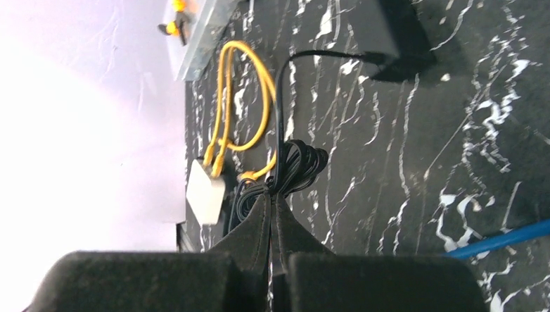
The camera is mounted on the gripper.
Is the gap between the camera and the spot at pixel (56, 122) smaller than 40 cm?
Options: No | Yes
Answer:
No
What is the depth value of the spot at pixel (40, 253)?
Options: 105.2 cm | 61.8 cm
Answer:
61.8 cm
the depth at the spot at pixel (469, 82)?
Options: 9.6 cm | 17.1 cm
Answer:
17.1 cm
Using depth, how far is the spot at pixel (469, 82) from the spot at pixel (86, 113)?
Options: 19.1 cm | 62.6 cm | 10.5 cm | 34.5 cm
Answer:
62.6 cm
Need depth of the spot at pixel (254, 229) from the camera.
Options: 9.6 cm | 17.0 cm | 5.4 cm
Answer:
9.6 cm
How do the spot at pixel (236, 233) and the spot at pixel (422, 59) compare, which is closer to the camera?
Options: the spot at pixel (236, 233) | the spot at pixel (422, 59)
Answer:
the spot at pixel (236, 233)
